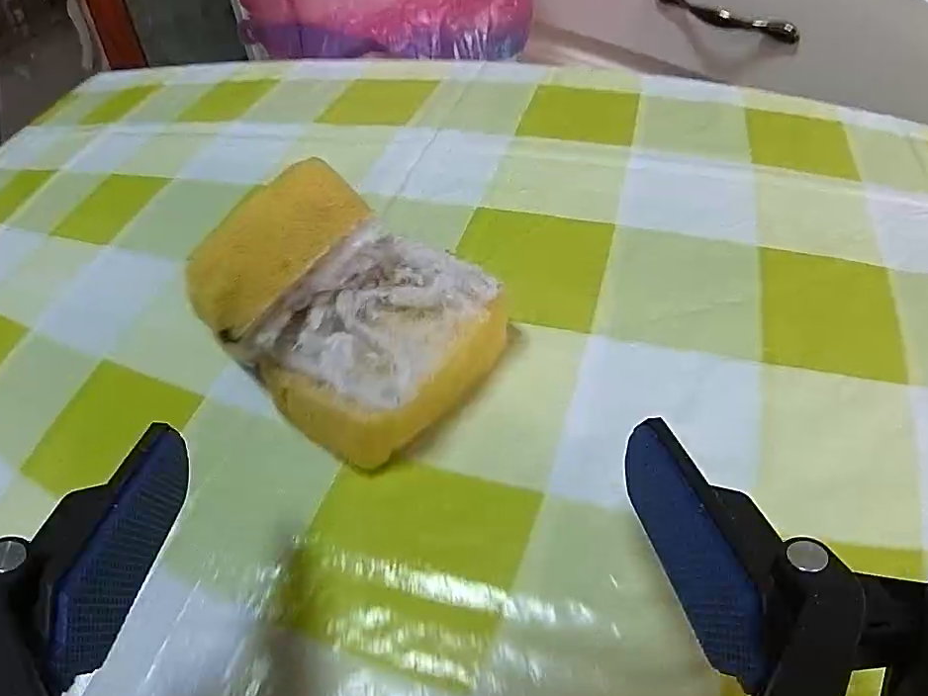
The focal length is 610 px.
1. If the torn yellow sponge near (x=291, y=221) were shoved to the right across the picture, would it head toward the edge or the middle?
The middle
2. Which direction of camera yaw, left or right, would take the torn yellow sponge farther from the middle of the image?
Right
